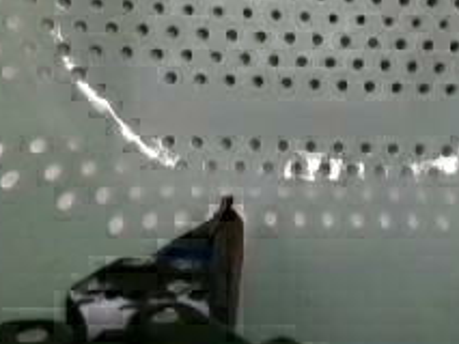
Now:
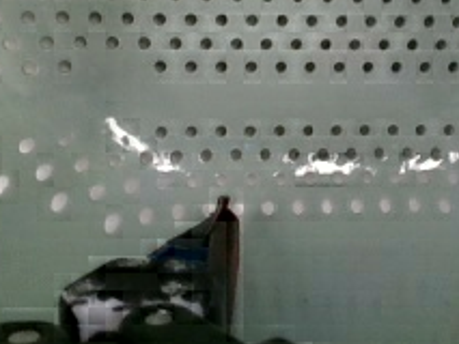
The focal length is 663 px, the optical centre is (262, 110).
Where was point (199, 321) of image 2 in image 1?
on the gripper
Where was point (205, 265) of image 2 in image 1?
on the gripper
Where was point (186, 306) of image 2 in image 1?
on the gripper
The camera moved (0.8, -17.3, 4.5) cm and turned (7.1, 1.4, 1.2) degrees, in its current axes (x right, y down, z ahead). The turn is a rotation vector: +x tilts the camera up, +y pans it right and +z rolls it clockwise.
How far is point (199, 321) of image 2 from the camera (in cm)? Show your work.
In image 1: it moves with the camera, so can't triangulate
Depth ≈ 10.2 cm
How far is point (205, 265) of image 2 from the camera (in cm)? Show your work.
In image 1: it moves with the camera, so can't triangulate
Depth ≈ 12.3 cm
